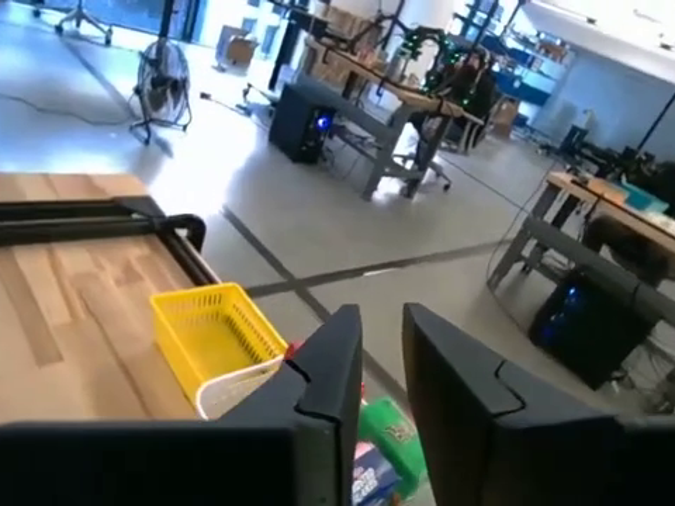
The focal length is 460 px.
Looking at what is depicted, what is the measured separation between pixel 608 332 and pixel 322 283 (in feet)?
4.991

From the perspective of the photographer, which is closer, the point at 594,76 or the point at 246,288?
the point at 246,288

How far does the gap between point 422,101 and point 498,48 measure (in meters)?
2.520

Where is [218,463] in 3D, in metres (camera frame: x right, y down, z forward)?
(-0.009, 0.016, 0.034)

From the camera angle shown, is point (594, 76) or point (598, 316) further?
point (594, 76)

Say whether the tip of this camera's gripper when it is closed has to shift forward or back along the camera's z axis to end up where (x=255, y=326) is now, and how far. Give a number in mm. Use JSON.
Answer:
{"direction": "forward", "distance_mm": 439}

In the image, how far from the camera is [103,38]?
4498 millimetres

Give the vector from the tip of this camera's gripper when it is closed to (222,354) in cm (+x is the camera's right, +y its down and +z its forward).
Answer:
(-14.9, 10.3, 43.7)

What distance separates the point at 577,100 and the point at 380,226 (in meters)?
3.326

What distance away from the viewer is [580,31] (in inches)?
183.31

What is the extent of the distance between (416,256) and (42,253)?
2620 millimetres

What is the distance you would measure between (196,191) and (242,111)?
1805 mm

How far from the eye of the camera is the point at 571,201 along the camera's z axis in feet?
9.485

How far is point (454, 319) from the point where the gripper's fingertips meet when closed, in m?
2.540

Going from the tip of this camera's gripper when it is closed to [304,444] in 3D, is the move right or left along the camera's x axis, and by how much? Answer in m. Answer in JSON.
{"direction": "left", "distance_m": 0.016}

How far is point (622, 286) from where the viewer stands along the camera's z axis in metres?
2.311

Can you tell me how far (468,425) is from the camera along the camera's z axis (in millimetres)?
65

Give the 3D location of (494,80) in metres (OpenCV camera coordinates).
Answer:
(1.295, -1.422, 3.715)

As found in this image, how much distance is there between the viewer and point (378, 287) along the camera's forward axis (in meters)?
2.540

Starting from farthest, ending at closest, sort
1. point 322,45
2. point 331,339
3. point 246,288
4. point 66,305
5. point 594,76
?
1. point 594,76
2. point 322,45
3. point 246,288
4. point 66,305
5. point 331,339

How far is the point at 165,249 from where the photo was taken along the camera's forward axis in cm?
67.8

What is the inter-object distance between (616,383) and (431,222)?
1688mm

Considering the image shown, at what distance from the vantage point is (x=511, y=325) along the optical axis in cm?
272.8

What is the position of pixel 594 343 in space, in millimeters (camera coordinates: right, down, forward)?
(1381, 487, 2416)

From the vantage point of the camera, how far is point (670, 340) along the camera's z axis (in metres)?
2.599

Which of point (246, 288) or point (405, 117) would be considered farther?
point (405, 117)

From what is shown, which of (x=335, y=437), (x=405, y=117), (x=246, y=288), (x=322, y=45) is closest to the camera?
(x=335, y=437)
